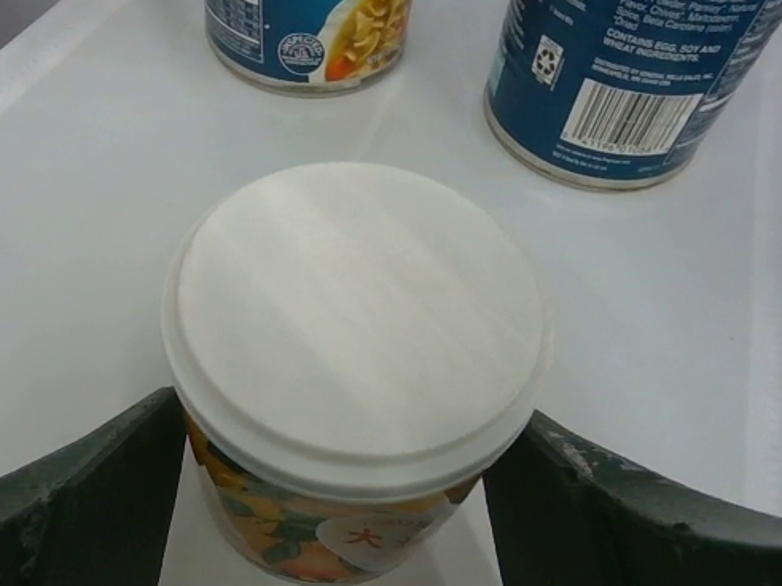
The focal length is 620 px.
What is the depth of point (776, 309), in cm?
19.3
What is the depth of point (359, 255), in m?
0.103
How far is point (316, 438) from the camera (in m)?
0.084
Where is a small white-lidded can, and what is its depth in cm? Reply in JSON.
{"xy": [357, 328], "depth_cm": 9.4}
